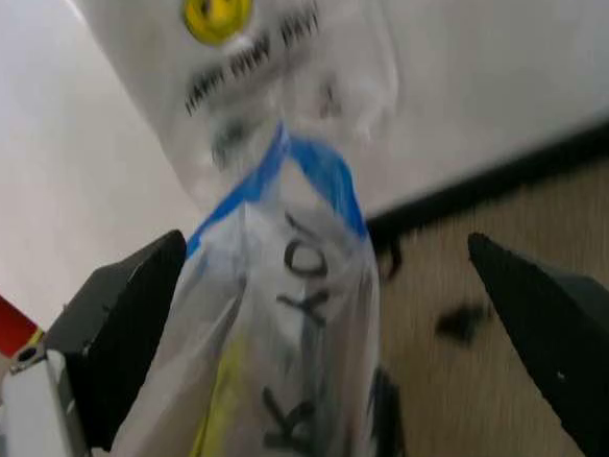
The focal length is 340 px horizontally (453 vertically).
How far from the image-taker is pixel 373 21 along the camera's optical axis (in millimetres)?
309

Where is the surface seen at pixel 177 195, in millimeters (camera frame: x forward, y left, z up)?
(555, 211, 41)

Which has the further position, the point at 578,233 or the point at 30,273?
the point at 30,273

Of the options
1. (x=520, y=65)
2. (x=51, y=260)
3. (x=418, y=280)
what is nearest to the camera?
(x=520, y=65)

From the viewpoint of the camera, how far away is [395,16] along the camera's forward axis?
1.256ft

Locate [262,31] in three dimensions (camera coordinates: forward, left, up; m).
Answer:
(0.367, 0.046, 0.159)

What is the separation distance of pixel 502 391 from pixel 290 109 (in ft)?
1.10

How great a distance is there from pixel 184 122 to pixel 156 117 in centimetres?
3.4

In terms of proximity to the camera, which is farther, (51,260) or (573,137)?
(51,260)

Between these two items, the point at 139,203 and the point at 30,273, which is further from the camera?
the point at 30,273

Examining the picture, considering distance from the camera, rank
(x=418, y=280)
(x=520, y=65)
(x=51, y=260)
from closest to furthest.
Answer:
(x=520, y=65), (x=418, y=280), (x=51, y=260)

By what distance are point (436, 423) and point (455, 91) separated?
0.965ft

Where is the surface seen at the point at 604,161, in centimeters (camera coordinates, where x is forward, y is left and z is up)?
(43.8, -37.3, 6.3)

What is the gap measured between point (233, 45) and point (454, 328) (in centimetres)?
37.6

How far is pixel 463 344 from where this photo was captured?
1.377 feet

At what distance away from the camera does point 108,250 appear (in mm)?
651

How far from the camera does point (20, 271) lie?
28.57 inches

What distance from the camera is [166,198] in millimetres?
561

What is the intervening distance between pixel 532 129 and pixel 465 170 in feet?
0.27

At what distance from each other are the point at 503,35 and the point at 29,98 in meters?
0.64

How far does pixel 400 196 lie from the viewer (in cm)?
50.9

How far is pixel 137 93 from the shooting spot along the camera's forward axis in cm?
40.9

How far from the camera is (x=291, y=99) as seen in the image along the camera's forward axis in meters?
0.40
